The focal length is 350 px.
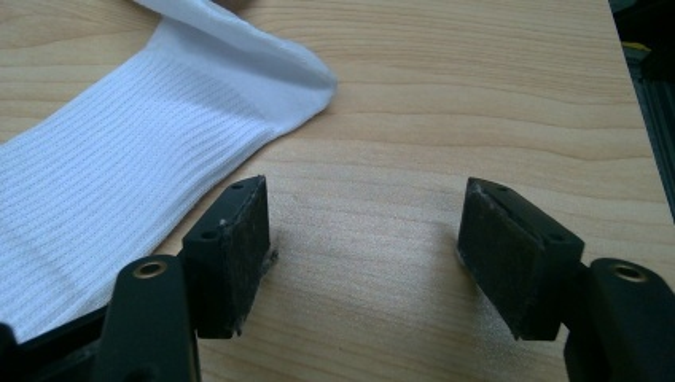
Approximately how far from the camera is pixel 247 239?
7.6cm

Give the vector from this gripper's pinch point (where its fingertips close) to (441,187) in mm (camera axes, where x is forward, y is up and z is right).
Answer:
(3, 8, 26)

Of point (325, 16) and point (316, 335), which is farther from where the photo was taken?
point (325, 16)

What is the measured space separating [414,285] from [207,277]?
0.059m

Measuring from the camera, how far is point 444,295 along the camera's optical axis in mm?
99

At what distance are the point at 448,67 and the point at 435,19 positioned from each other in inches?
1.25

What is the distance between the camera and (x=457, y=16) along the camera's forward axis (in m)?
0.160

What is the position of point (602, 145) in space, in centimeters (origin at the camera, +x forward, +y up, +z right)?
(12.4, 1.6, 9.6)

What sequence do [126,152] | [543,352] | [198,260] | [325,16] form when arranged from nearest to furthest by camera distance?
[198,260] → [543,352] → [126,152] → [325,16]

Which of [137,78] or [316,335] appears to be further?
[137,78]

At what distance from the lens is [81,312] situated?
93 mm

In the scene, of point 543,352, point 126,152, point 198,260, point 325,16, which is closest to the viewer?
point 198,260

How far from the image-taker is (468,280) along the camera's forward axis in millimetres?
101

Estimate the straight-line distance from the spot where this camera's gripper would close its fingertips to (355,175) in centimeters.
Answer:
1.3

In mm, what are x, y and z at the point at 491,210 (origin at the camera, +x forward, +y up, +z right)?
(78, -5, 35)

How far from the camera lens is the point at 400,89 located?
137 mm

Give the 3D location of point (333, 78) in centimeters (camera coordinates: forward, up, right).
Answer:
(12.9, 4.2, -0.1)

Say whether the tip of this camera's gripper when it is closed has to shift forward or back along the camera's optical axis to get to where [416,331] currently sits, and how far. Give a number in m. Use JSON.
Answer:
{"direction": "back", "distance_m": 0.019}

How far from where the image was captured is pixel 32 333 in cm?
8.9

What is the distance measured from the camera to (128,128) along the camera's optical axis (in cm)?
12.2

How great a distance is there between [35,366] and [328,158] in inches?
3.52

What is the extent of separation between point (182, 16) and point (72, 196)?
79mm

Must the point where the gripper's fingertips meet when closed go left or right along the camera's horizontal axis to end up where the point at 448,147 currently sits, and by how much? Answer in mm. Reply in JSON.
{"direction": "right", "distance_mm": 31}

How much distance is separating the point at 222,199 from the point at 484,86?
11.3 cm

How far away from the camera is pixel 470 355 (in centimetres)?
9.1

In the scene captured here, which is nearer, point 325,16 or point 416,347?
point 416,347

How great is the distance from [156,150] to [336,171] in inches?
2.42
